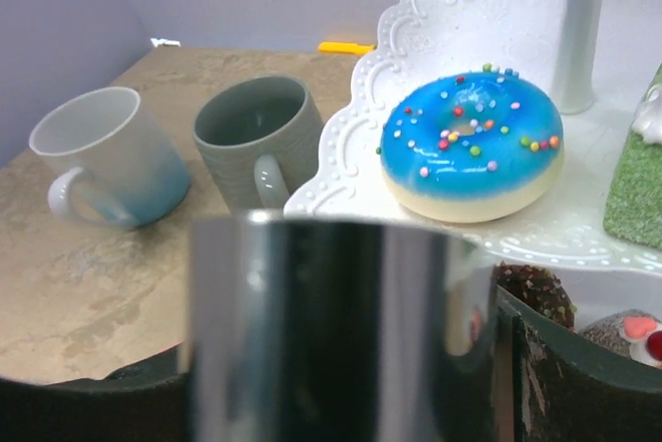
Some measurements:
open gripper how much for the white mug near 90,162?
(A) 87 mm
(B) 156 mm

(A)

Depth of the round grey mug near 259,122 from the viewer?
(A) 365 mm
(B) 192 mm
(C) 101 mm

(A)

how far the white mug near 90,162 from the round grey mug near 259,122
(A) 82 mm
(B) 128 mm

(B)

